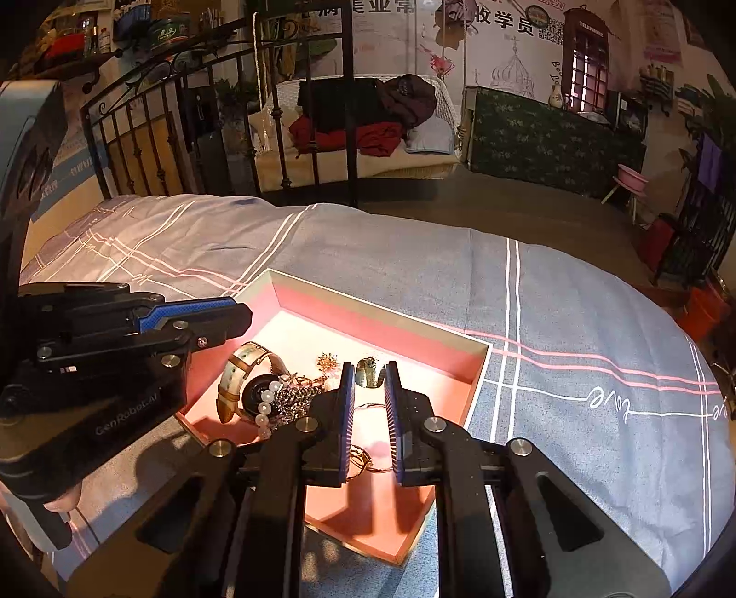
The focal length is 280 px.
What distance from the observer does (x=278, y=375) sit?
0.693 ft

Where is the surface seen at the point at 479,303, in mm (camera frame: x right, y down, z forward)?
(114, 7, 274)

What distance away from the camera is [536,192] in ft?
6.105

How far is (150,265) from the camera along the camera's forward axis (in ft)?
1.204

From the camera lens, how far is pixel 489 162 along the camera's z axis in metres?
1.969

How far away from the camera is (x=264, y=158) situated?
1.148m

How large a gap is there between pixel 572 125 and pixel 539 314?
2500 mm

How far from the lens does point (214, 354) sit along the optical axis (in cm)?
21.1

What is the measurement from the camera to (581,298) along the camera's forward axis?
264 mm

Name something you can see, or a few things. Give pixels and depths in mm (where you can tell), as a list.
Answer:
- small gold charm [366,368]: 125 mm
- tan-strapped watch [239,377]: 158 mm
- pearl bracelet [265,410]
- gold brooch [328,361]: 225 mm

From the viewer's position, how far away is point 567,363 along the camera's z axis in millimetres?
209

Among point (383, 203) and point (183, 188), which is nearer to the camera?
point (183, 188)

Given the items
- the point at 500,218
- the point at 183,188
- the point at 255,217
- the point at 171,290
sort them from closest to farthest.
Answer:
the point at 171,290 → the point at 255,217 → the point at 183,188 → the point at 500,218

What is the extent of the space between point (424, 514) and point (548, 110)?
260.1 cm

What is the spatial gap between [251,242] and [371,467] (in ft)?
1.113

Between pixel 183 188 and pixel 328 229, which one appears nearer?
pixel 328 229

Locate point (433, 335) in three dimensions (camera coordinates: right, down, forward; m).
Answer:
(0.047, 0.027, 0.197)

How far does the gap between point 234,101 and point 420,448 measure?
2.547 meters
